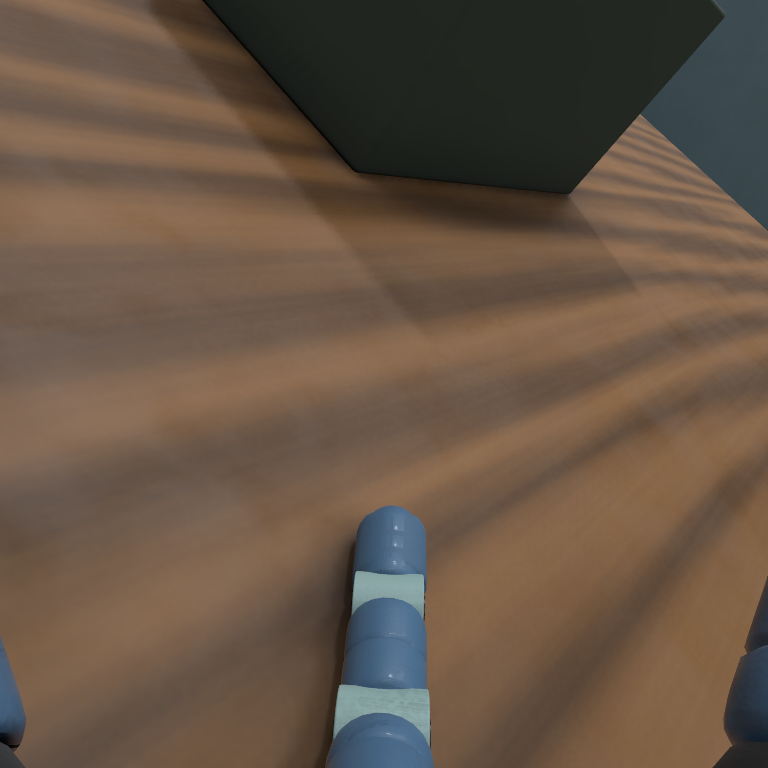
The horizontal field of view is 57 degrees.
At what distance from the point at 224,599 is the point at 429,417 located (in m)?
0.112

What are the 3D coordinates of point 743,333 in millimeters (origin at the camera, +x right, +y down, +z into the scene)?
(306, -43, 607)

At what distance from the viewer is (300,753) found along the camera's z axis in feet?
0.468

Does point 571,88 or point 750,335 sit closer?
point 571,88

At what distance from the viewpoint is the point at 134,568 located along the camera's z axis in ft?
0.488

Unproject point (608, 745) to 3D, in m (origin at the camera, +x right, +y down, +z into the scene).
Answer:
(0.061, 0.098, 0.193)

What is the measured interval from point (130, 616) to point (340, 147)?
0.273 metres

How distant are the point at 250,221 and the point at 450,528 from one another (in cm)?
13.7

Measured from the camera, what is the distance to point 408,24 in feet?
1.061

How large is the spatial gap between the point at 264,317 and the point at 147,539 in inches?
3.81

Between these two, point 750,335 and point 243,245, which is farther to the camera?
point 750,335

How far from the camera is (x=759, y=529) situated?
34.8cm

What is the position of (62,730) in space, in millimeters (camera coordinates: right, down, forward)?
(-55, 59, 122)

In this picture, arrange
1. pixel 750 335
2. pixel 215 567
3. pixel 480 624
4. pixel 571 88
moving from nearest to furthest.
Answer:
pixel 215 567 → pixel 480 624 → pixel 571 88 → pixel 750 335

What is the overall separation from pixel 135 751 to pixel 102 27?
0.293 metres

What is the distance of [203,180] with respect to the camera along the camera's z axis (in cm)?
26.9

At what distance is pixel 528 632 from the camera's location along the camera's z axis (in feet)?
0.671

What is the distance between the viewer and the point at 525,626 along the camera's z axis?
0.205m

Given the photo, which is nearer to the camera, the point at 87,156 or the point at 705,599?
the point at 87,156

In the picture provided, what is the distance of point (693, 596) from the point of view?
270 mm

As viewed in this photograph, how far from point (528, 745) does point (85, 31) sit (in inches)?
12.11

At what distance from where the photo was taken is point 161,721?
0.432ft

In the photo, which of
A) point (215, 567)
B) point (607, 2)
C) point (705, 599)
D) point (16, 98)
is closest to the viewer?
point (215, 567)
